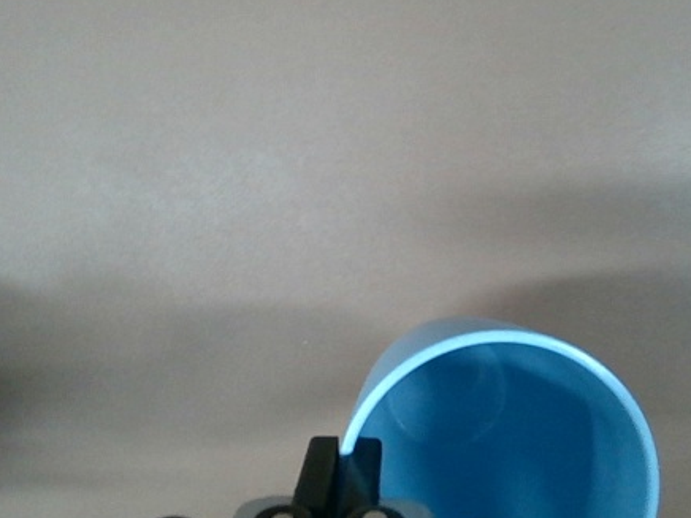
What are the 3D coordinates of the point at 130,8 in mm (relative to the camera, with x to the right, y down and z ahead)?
(-115, -135, 337)

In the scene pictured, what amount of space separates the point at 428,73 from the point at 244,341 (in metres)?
0.176

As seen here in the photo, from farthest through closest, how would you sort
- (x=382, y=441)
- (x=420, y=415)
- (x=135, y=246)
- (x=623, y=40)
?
1. (x=135, y=246)
2. (x=623, y=40)
3. (x=420, y=415)
4. (x=382, y=441)

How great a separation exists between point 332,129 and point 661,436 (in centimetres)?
24.4

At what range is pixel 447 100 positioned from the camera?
1.051 ft

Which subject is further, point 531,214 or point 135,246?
point 135,246

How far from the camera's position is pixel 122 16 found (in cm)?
33.8

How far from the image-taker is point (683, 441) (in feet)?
1.053

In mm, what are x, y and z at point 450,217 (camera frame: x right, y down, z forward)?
(57, -22, 326)

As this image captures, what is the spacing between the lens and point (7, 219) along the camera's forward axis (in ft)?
1.171

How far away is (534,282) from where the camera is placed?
32.3 cm

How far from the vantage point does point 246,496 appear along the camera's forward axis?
35.4cm

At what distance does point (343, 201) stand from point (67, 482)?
9.14 inches

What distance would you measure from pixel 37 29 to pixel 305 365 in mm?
235

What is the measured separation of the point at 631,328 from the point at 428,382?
5.39 inches

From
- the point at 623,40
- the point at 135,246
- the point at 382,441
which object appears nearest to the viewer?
the point at 382,441

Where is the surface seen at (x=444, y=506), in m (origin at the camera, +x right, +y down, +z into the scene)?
(0.034, 0.085, 0.208)

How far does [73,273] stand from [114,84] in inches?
4.23

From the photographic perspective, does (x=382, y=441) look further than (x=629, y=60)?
No

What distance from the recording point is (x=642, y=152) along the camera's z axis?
0.310m

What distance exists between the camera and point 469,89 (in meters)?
0.318

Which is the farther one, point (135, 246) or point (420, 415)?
point (135, 246)

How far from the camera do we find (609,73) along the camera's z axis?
30.9 cm
